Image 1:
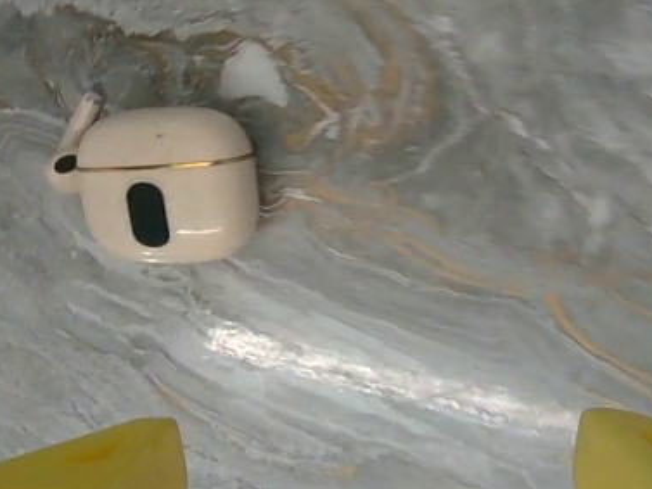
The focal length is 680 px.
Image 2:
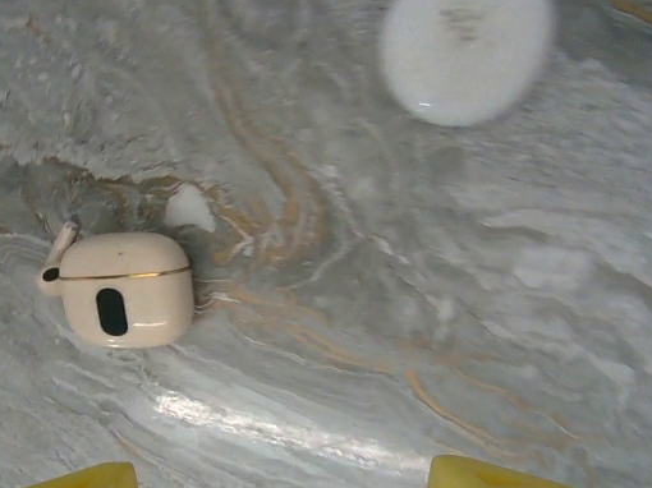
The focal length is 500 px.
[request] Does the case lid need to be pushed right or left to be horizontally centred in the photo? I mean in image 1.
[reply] right
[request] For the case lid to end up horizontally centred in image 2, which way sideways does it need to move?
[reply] right
